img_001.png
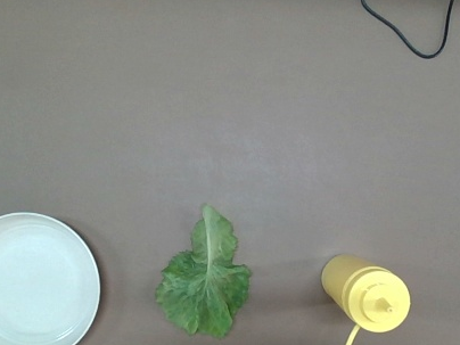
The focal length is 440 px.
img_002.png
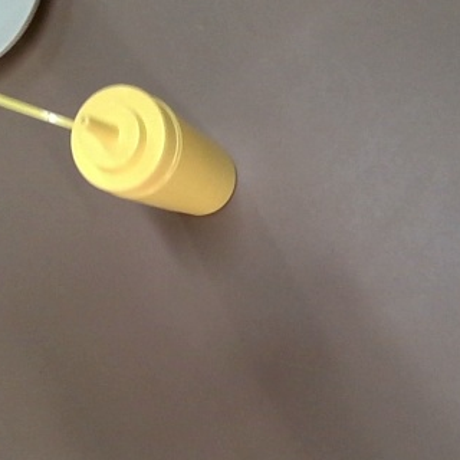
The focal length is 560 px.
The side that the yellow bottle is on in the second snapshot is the left.
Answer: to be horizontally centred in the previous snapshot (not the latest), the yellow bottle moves left.
